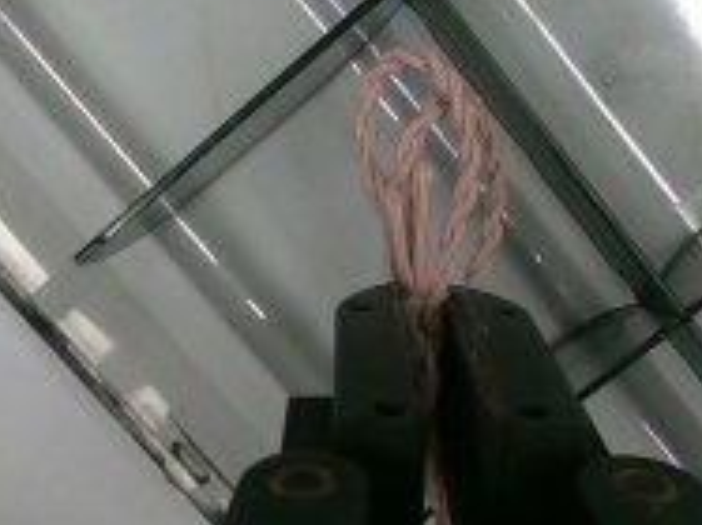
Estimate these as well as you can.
1. The surface at (320, 260) and the divider seen at (238, 144): distance? No need to be exact. Answer in a sentence.
Measured point to point, the surface at (320, 260) and the divider seen at (238, 144) are 2 centimetres apart.
2. What's the camera depth reading for the divider seen at (238, 144)? No need to be exact. Answer in a sentence.
The range from the camera to the divider seen at (238, 144) is 13 centimetres.
3. how far away is the surface at (91, 309) from the camera in this shot
No need to be exact. Answer in a sentence.
Along the camera's viewing axis, the surface at (91, 309) is 14 centimetres out.
4. Are the camera and the surface at (13, 380) separated by more than 7 centimetres? Answer yes or no.
yes
5. Give the depth of the surface at (377, 339) relative to the camera. No need to be exact. Answer in a sentence.
The surface at (377, 339) has a depth from the camera of 9 centimetres.
6. does the surface at (610, 425) sit further than 18 centimetres away from the lens
Answer yes or no.
no
7. From this vantage point, how far off is the surface at (583, 118)? No need to be exact. Tell me briefly.
The surface at (583, 118) is at a depth of 13 centimetres.
